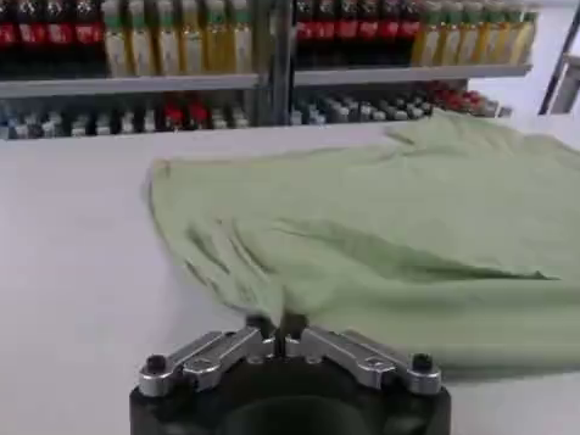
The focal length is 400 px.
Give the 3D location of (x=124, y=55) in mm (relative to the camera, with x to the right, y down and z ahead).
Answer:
(-464, -455, 1091)

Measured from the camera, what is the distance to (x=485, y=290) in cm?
27.7

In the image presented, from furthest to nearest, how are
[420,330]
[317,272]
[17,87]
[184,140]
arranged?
[17,87] → [184,140] → [317,272] → [420,330]

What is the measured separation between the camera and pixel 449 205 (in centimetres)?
41.1

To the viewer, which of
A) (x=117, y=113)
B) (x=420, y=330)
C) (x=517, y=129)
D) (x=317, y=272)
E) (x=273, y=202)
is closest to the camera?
(x=420, y=330)

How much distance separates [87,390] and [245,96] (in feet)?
4.229

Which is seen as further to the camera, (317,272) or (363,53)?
(363,53)

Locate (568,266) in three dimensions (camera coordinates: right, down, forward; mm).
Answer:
(217, 38, 335)

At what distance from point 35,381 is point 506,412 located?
0.812 feet

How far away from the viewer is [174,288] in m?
0.275

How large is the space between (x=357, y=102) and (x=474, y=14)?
0.448m

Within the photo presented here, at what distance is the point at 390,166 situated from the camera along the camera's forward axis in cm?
48.2

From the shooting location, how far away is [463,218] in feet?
1.275

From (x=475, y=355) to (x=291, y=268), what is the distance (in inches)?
4.93

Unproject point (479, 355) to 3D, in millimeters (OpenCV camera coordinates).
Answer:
(107, 79, 238)

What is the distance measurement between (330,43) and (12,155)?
1048 mm

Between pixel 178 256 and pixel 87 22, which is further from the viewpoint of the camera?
pixel 87 22

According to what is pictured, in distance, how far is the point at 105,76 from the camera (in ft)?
3.564

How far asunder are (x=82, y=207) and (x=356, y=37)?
3.747 feet

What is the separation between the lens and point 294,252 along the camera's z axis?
1.019 feet

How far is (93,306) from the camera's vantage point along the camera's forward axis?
0.253 m

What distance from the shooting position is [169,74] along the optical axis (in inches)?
45.28

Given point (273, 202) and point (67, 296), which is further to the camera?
point (273, 202)
